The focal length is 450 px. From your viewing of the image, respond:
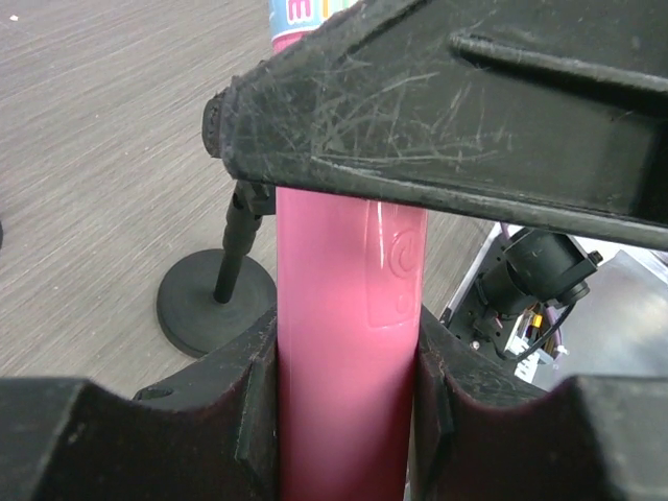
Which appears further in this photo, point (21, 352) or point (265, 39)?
point (265, 39)

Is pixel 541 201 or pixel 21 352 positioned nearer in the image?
pixel 541 201

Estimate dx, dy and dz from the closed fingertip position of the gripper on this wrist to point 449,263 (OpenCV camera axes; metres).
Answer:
(0.141, -0.002, 0.409)

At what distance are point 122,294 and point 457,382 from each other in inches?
15.68

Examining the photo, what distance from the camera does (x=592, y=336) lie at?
1.904ft

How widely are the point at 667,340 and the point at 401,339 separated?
0.714m

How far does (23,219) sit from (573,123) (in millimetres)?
473

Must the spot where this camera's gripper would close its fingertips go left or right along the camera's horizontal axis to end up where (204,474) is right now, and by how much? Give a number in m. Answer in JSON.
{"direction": "left", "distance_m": 0.021}

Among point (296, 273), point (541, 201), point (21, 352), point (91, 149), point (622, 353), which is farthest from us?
point (622, 353)

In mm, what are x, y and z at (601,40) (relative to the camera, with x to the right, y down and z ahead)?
(40, -32, 65)

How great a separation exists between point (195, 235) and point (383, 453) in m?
0.399

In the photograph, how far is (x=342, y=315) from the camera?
0.094 meters

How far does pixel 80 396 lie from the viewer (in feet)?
0.119

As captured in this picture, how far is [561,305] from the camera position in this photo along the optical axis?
1.483ft

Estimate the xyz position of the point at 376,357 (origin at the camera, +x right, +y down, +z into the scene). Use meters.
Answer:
(0.009, 0.023, 0.096)

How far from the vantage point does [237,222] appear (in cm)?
30.1

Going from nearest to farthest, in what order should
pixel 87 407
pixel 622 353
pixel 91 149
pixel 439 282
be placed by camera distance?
pixel 87 407
pixel 91 149
pixel 439 282
pixel 622 353

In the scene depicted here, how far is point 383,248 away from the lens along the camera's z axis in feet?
0.297

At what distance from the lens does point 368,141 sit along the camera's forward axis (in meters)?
0.062

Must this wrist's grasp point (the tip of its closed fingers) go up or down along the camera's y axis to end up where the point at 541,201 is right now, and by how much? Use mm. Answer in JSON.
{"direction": "up", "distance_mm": 26}

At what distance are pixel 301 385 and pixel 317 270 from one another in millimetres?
27

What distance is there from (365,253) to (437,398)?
0.032 m

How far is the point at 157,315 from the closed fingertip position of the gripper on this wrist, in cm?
31.0

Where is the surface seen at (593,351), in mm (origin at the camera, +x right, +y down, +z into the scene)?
(337, 131, 568)

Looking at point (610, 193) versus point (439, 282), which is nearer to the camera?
point (610, 193)

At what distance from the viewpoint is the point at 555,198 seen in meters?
0.071

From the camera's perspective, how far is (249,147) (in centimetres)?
6.2
